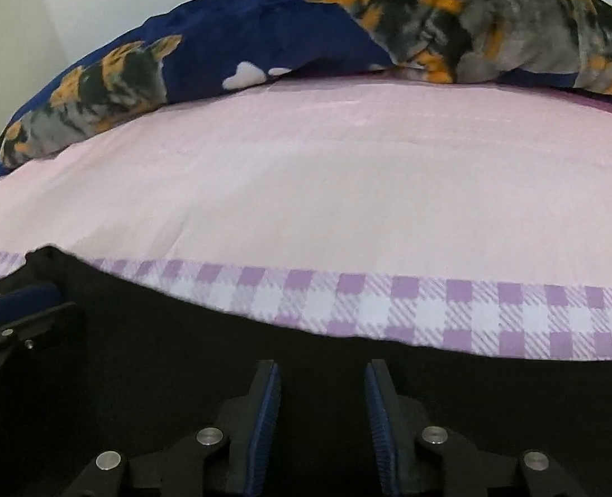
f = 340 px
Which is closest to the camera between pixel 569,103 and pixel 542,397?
Pixel 542,397

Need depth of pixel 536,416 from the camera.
99 mm

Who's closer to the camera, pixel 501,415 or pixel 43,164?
Pixel 501,415

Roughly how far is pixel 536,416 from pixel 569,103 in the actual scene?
325 mm

